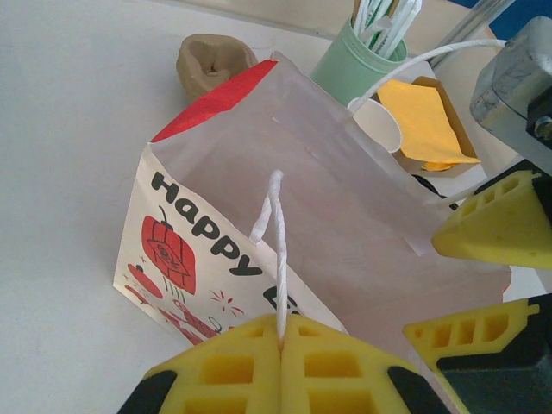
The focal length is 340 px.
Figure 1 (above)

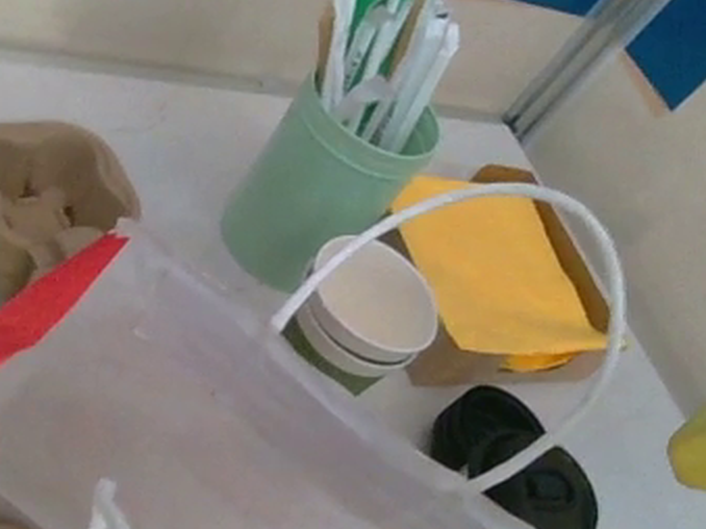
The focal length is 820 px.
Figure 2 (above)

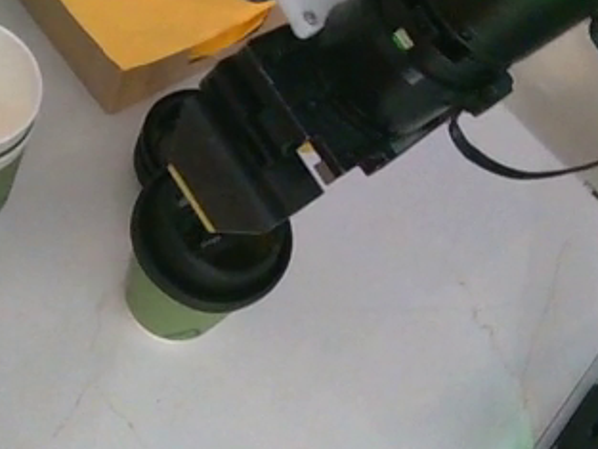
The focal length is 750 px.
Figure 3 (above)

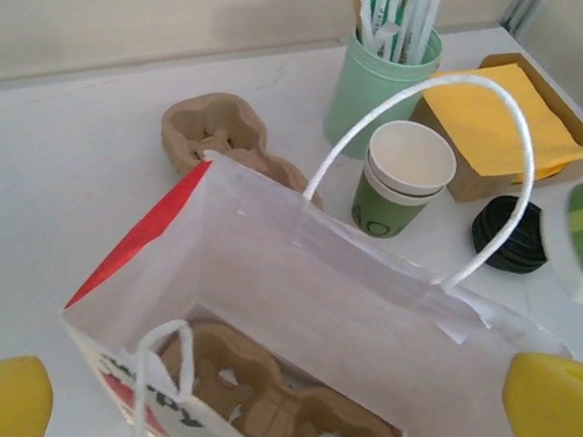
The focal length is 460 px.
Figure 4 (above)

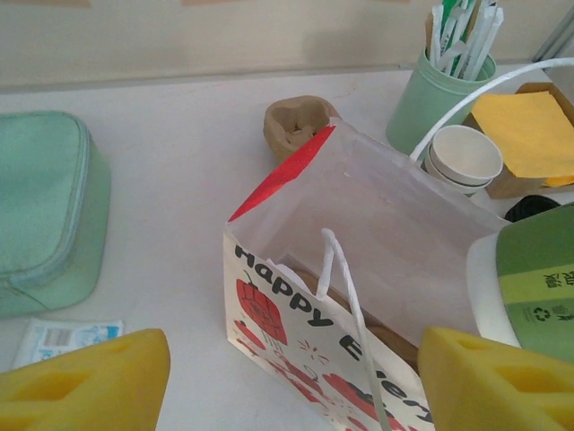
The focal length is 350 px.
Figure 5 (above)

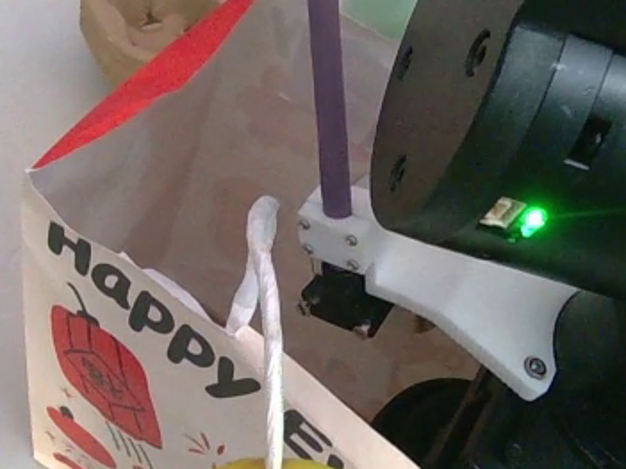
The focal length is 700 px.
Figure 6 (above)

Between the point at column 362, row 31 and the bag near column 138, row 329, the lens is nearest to the bag near column 138, row 329.
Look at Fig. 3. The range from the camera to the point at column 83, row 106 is 53.5 cm.
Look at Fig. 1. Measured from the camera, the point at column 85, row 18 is 47.9 cm away.
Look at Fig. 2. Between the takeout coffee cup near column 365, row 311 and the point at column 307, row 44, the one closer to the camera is the takeout coffee cup near column 365, row 311.
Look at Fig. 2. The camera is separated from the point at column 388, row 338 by 49.6 cm.
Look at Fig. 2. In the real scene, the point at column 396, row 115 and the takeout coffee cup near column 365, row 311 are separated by 18.3 cm, point to point.
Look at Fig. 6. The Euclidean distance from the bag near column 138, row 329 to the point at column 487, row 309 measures 9.1 cm.
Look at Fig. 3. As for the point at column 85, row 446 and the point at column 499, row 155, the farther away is the point at column 499, row 155.
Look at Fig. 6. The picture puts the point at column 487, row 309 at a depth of 18.7 cm.
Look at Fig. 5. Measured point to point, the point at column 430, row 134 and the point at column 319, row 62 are 55.3 cm apart.
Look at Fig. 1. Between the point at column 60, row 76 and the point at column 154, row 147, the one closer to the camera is the point at column 154, row 147.
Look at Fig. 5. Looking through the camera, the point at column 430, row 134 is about 22.1 cm away.
